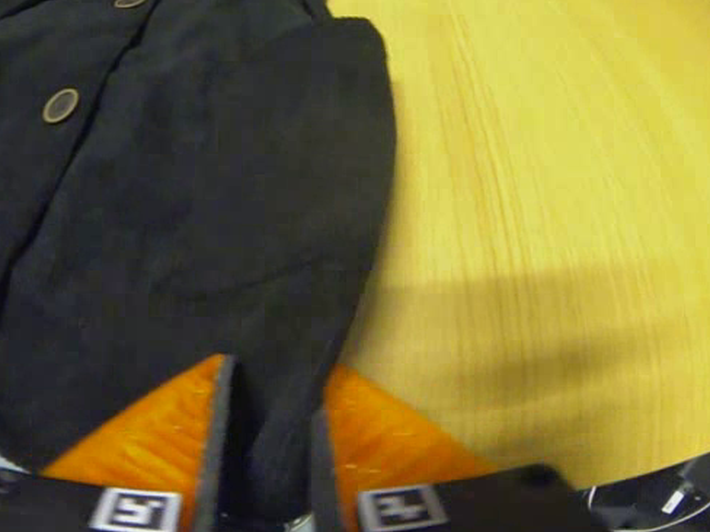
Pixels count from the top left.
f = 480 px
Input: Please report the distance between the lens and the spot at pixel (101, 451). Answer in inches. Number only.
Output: 3.4
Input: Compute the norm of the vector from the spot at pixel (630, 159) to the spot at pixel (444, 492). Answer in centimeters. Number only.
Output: 21.1
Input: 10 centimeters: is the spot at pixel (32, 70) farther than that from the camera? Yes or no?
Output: Yes
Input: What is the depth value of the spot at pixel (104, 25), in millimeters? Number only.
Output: 223
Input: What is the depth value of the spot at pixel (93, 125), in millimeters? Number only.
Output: 187
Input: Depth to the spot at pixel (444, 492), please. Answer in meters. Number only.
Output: 0.079
